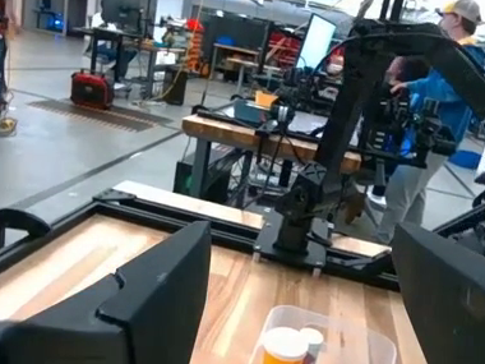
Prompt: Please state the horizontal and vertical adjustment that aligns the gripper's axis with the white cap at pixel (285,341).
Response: Right by 2 mm / down by 252 mm.

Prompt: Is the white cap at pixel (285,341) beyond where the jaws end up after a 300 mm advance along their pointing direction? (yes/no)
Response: No.

